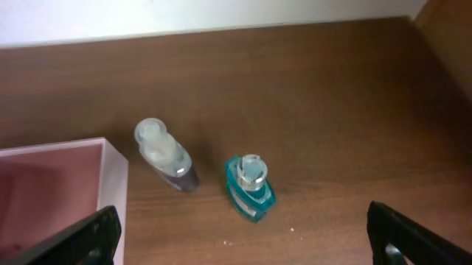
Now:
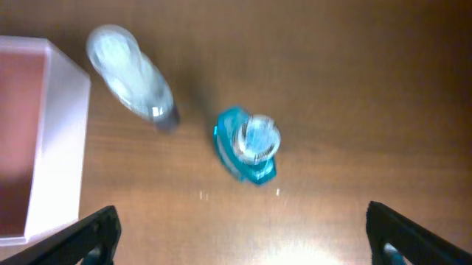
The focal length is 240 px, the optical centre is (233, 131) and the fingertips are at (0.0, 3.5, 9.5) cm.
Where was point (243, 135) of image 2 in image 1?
[241, 168]
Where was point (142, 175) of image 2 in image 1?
[174, 233]
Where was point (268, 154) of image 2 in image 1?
[260, 178]
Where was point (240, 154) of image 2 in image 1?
[243, 185]
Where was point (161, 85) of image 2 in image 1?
[182, 152]
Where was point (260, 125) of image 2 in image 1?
[251, 158]
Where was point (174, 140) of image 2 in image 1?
[196, 199]
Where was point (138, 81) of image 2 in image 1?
[166, 150]
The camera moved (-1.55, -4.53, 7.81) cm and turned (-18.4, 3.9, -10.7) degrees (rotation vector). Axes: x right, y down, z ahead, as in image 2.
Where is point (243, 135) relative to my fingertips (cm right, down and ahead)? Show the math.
Same point in image 1: (241, 168)
Lens distortion: small
Corrected for the turn = (241, 168) rotated by (18.4, -3.9, 10.7) degrees = (225, 90)
Shift in y = 90 − 135 = -45 px
Pixels from centre = 90 − 131 = -41 px
Depth = (focal length × move down − pixels from centre × move ahead) ÷ shift = (240 × (-4.53) − (-41) × 7.81) ÷ (-45) = (-1087.2 − (-320.21)) ÷ (-45) = -766.99 ÷ (-45) = 17.0 cm
Right of the camera = (x − centre x) × depth ÷ focal length = (243 − 233) × 17.0 ÷ 240 = 0.7 cm
Down from the camera = (y − centre y) × depth ÷ focal length = (135 − 131) × 17.0 ÷ 240 = 0.3 cm
Offset = (right, down, depth) − fingertips = (0.7, 0.3, 17.0) − (0.0, 3.5, 9.5) = (0.7, -3.2, 7.5) cm
Would the fingertips close on that exact spot? no
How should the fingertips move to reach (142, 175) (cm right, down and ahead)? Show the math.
Same point in image 1: (174, 233)
Lens distortion: small
Corrected for the turn = (174, 233) rotated by (18.4, -3.9, 10.7) degrees = (151, 139)
Shift in y = 139 − 175 = -36 px
Pixels from centre = 139 − 131 = 8 px
Depth = (focal length × move down − pixels from centre × move ahead) ÷ shift = (240 × (-4.53) − 8 × 7.81) ÷ (-36) = (-1087.2 − 62.48) ÷ (-36) = -1149.68 ÷ (-36) = 31.9 cm
Right of the camera = (x − centre x) × depth ÷ focal length = (142 − 233) × 31.9 ÷ 240 = -12.1 cm
Down from the camera = (y − centre y) × depth ÷ focal length = (175 − 131) × 31.9 ÷ 240 = 5.8 cm
Offset = (right, down, depth) − fingertips = (-12.1, 5.8, 31.9) − (0.0, 3.5, 9.5) = (-12.1, 2.3, 22.4) cm
Would the fingertips close on that exact spot? no
